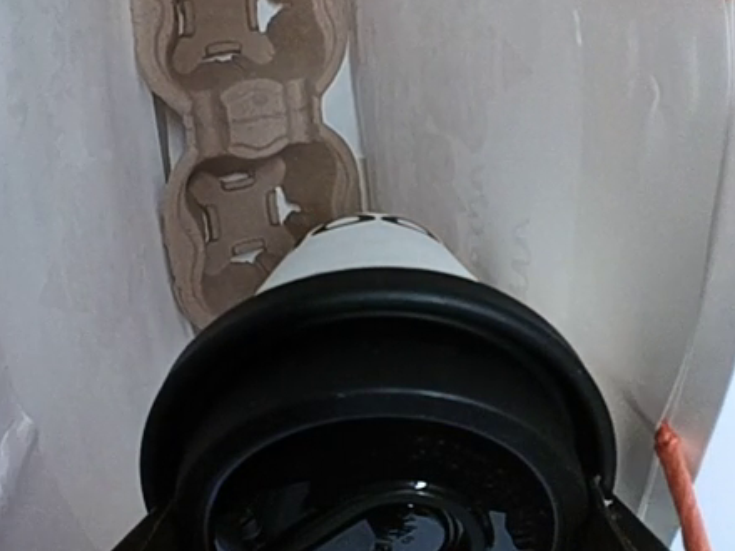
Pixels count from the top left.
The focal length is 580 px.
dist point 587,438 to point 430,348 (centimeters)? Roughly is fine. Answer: Roughly 3 centimeters.
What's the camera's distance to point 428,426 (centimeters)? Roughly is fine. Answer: Roughly 8 centimeters.
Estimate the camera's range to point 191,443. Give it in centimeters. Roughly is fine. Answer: Roughly 8 centimeters.
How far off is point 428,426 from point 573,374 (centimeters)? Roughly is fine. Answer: Roughly 3 centimeters.
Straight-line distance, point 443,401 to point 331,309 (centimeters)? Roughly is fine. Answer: Roughly 2 centimeters.
